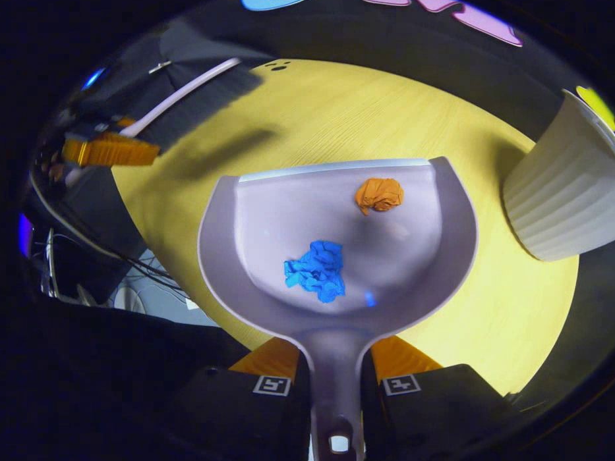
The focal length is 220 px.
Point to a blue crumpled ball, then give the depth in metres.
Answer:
[316, 270], 0.154 metres

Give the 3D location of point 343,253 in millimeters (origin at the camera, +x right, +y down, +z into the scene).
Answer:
(27, 20, 154)

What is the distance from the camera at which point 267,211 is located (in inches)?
6.97

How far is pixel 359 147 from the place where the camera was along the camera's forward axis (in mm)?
215

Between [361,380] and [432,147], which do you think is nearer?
[361,380]

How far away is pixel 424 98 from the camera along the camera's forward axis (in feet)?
0.833

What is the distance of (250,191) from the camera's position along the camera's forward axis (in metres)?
0.185

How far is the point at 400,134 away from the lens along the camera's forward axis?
8.51 inches

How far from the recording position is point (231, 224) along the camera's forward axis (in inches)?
7.01

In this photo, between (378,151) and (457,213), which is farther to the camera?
(378,151)

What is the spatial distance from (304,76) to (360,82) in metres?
0.117

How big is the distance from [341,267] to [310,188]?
0.248 ft

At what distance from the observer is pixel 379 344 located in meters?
0.100

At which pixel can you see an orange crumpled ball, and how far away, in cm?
(379, 193), 15.2 cm

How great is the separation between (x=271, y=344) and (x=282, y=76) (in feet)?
1.666

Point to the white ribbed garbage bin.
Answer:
(569,201)

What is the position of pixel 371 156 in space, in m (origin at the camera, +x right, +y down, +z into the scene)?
(0.067, -0.092, 0.209)

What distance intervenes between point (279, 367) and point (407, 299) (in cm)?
9.5

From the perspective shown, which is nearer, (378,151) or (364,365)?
(364,365)

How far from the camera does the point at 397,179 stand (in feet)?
0.508
